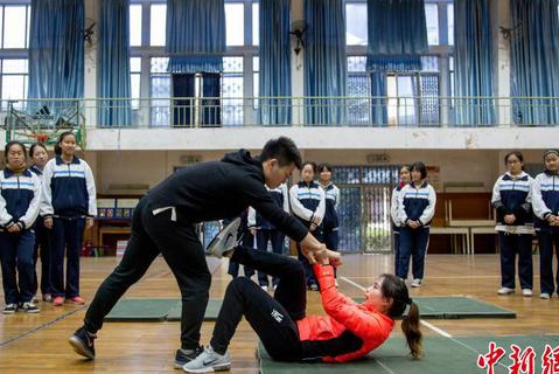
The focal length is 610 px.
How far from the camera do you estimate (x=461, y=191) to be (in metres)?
15.4

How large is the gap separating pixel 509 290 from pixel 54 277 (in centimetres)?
423

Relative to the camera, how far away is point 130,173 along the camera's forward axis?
1524cm

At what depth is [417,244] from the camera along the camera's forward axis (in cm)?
661

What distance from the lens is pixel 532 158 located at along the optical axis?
15485mm

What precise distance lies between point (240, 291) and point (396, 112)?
1276 centimetres

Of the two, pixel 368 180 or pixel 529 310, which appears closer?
pixel 529 310

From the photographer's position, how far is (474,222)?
14.8 metres

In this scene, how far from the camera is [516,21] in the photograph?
15.1 meters

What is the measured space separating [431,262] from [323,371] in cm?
913

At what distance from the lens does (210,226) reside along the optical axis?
51.1 ft

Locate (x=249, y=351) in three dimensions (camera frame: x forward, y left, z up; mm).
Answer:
(3357, 167, -898)

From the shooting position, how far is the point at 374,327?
9.08 feet

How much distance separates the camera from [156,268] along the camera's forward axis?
10275mm

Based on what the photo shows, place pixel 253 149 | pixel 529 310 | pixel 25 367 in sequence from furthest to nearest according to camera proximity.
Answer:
pixel 253 149 → pixel 529 310 → pixel 25 367

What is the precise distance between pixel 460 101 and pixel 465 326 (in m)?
11.8

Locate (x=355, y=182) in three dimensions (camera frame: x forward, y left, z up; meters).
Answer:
(15.50, -1.92, 0.11)

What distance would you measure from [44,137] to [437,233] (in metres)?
9.37

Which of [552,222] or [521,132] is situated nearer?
[552,222]

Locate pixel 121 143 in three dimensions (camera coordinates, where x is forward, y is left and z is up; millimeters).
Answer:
(13257, 3468, 963)

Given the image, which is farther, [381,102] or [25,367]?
[381,102]

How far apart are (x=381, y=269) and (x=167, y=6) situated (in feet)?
29.1

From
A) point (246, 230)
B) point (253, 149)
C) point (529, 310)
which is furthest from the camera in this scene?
point (253, 149)
